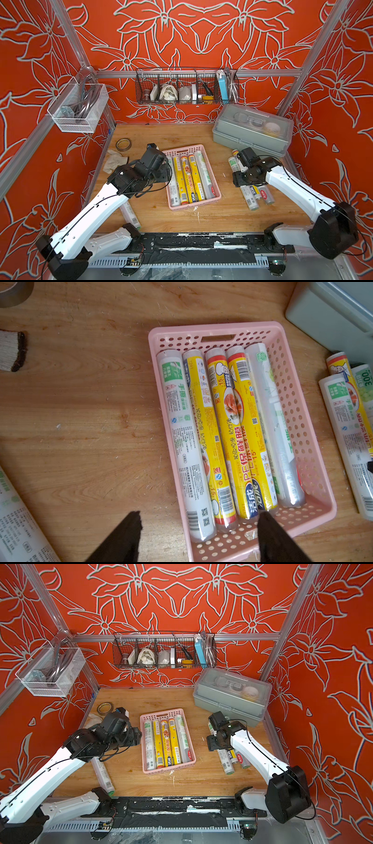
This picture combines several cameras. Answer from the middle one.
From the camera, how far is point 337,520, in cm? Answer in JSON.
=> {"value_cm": 36.6}
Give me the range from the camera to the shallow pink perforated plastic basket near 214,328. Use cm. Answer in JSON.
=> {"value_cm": 29.5}
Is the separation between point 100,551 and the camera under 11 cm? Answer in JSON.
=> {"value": true}
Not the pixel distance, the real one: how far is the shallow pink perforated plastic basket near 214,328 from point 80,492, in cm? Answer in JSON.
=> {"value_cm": 33.9}
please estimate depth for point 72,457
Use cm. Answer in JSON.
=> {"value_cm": 30.2}
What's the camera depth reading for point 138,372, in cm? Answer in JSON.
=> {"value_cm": 34.5}
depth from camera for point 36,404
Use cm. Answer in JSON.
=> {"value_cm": 30.6}
